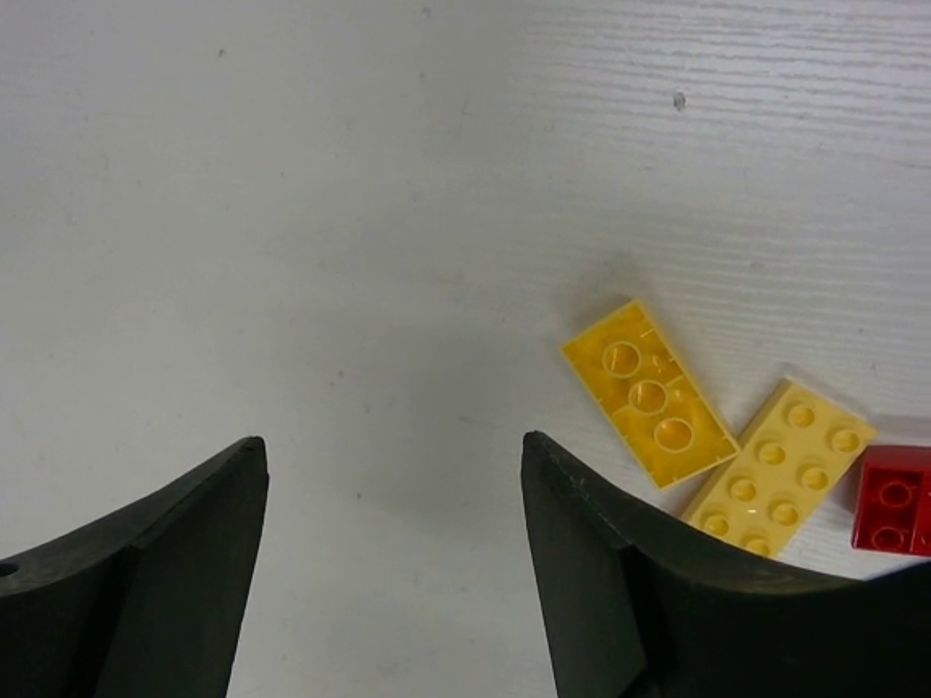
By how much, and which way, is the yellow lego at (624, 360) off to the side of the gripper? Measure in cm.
7.6 centimetres to the right.
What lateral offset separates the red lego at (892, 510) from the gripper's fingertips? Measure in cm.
15.9 centimetres to the right.
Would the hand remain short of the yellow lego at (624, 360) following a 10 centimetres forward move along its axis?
No.
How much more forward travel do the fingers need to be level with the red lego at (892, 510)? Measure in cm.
Approx. 1.3 centimetres.
